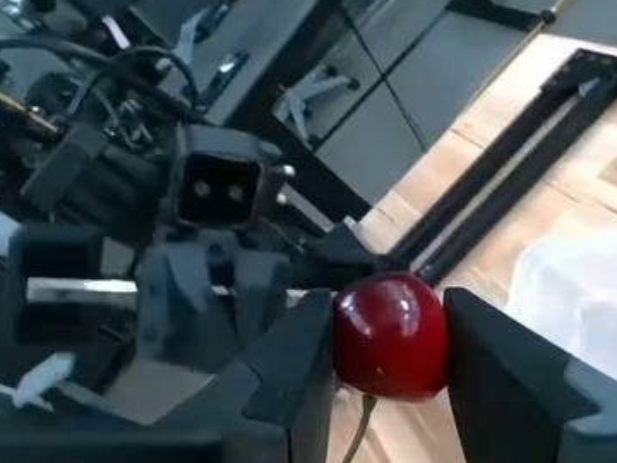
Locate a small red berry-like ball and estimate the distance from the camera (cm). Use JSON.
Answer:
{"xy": [386, 335], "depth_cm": 9.7}

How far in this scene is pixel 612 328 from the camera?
0.393 metres

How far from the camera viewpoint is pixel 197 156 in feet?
0.881

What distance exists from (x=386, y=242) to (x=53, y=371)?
1.262 metres

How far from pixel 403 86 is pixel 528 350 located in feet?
8.895

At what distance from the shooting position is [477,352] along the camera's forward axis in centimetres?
8.0

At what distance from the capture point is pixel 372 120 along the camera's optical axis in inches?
106.29

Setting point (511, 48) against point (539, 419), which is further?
point (511, 48)

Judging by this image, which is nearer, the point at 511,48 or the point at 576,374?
the point at 576,374

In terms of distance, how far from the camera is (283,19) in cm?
102.9

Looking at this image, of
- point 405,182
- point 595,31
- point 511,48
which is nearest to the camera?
point 405,182

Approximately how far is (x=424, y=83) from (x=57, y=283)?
2.480 m

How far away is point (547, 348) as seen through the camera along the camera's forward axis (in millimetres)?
76

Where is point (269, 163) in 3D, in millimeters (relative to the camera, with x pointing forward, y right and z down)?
(287, -19, -35)

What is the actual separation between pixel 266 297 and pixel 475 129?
506 mm

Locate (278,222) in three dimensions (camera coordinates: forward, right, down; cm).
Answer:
(29.9, -1.5, -0.5)

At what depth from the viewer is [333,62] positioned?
3353 millimetres

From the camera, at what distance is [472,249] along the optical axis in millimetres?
554
